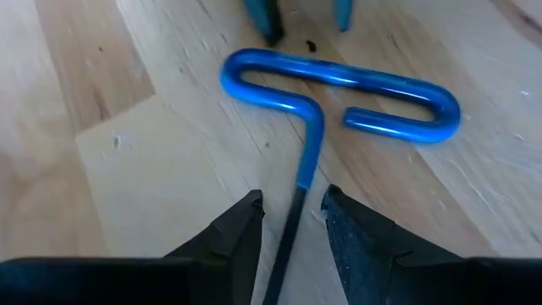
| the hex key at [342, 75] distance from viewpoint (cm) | 12 |
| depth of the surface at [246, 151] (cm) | 12 |
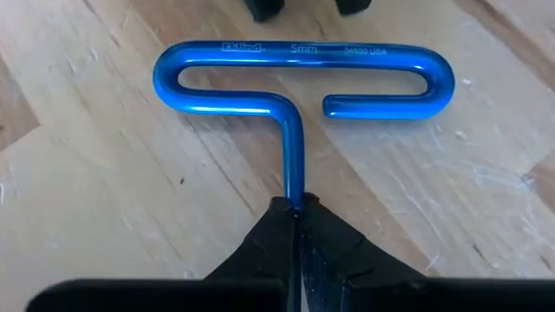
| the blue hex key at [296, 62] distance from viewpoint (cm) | 12 |
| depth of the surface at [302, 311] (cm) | 11 |
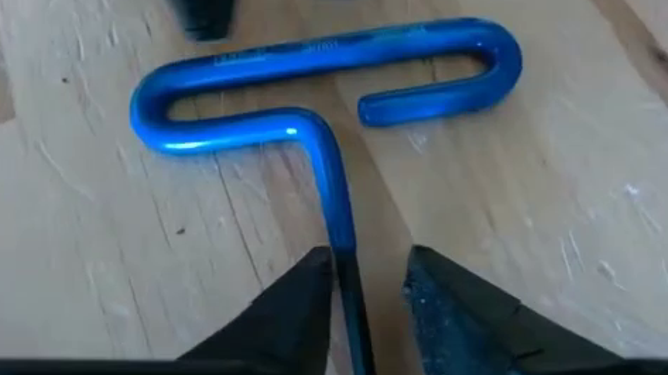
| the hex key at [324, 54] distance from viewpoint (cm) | 12 |
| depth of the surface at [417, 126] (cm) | 12 |
